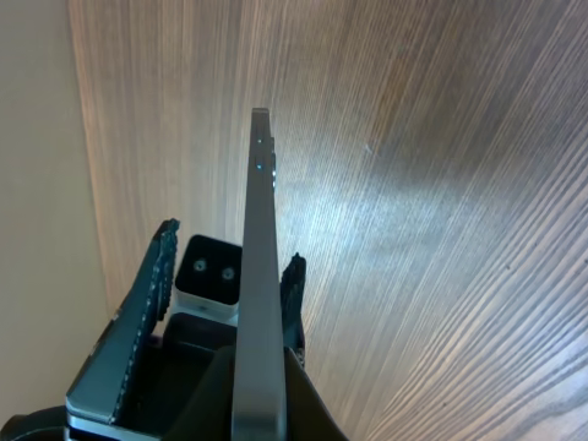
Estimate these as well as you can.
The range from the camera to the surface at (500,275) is 367 mm.
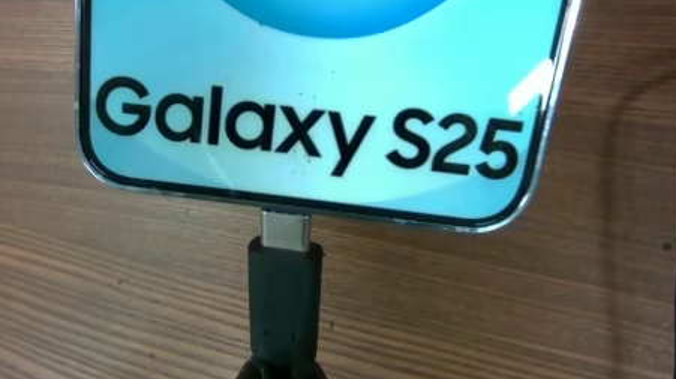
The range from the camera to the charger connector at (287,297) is 84 mm.
